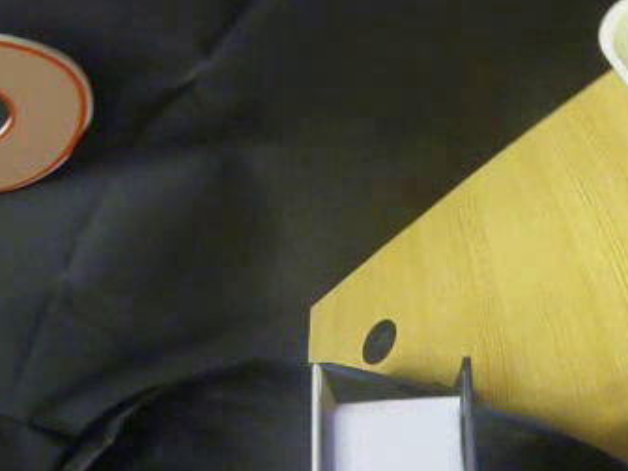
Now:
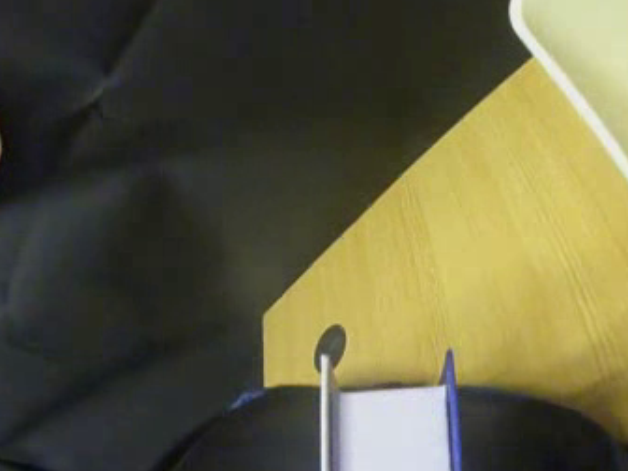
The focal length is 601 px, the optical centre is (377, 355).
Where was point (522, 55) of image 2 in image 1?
[594, 75]
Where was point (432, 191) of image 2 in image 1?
[495, 198]
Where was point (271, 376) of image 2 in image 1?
[316, 363]
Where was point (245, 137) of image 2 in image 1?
[326, 130]
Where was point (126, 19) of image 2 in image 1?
[231, 6]
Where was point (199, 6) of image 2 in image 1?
[302, 2]
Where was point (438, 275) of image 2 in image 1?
[495, 276]
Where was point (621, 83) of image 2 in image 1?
out of view
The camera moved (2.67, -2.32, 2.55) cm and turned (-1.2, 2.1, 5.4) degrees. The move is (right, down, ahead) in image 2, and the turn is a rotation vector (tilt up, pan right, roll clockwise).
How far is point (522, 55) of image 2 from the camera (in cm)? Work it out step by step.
In image 1: (594, 75)
Lens distortion: too large to triangulate
Estimated depth ≈ 46.5 cm
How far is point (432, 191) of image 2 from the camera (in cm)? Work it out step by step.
In image 1: (495, 198)
Lens distortion: too large to triangulate
Estimated depth ≈ 54.8 cm
